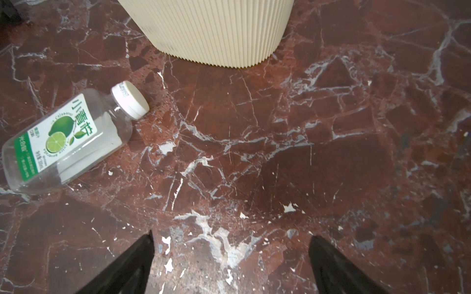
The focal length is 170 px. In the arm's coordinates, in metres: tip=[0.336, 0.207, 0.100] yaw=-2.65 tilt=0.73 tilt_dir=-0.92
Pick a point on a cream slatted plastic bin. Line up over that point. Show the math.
Cream slatted plastic bin: at (223, 33)
Where the gripper would land: (238, 218)
Offset right in the image ≈ -0.008 m
Offset up in the image ≈ 0.170 m
Image right, in the arm's axes = (cos(yaw), sin(yaw)) = (cos(-2.65), sin(-2.65)) = (-0.882, -0.472)
Image up, in the arm's axes = (-sin(yaw), cos(yaw)) = (0.472, -0.882)
Move = offset right × image right + offset up × image up = -0.008 × (-0.882, -0.472) + 0.170 × (0.472, -0.882) = (0.087, -0.146) m
Goal = tip + move = (0.336, 0.207) + (0.087, -0.146) = (0.423, 0.061) m
Length of the move = √(0.087² + (-0.146)²) = 0.170 m
Lined up already (within 0.02 m)? 0.170 ≥ 0.02, so no
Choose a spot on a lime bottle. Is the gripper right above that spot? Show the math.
Lime bottle: at (56, 149)
Where the gripper would land: (238, 218)
Offset right in the image ≈ -0.191 m
Offset up in the image ≈ 0.068 m
Image right, in the arm's axes = (cos(yaw), sin(yaw)) = (cos(-2.65), sin(-2.65)) = (-0.882, -0.472)
Image up, in the arm's axes = (-sin(yaw), cos(yaw)) = (0.472, -0.882)
Move = offset right × image right + offset up × image up = -0.191 × (-0.882, -0.472) + 0.068 × (0.472, -0.882) = (0.201, 0.030) m
Goal = tip + move = (0.336, 0.207) + (0.201, 0.030) = (0.537, 0.237) m
Length of the move = √(0.201² + 0.030²) = 0.203 m
Lined up (within 0.02 m)? 0.203 ≥ 0.02, so no
